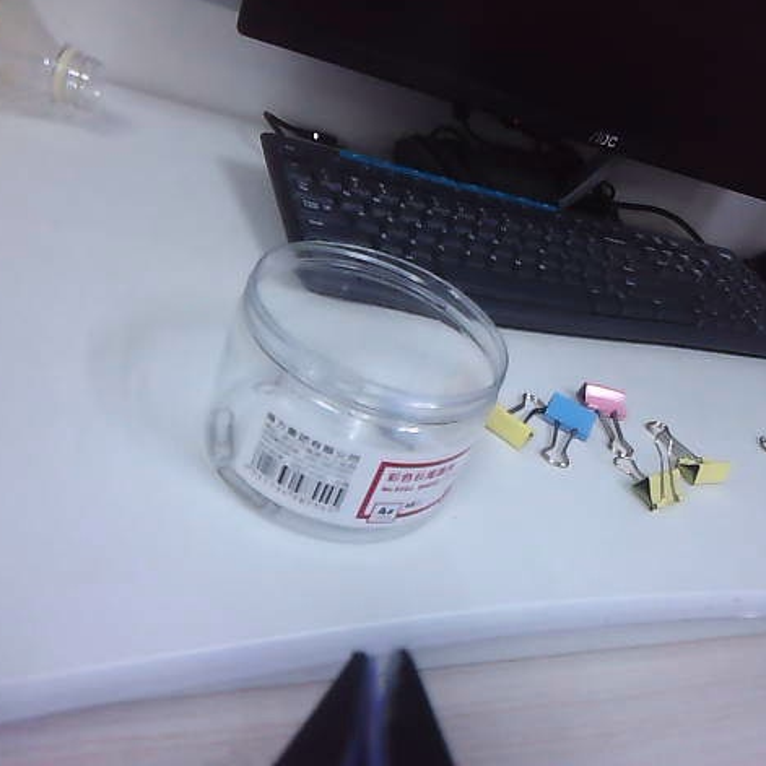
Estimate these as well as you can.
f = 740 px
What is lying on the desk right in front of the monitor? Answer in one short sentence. A black keyboard is lying on the desk in front of the monitor.
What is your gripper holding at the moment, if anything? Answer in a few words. Nothing, it is empty.
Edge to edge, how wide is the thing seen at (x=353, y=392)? 8.9 cm
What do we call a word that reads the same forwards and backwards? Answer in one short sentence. It is called a palindrome.
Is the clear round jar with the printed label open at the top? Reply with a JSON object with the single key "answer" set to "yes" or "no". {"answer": "yes"}
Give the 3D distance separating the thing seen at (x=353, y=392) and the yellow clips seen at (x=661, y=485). 19.6 cm
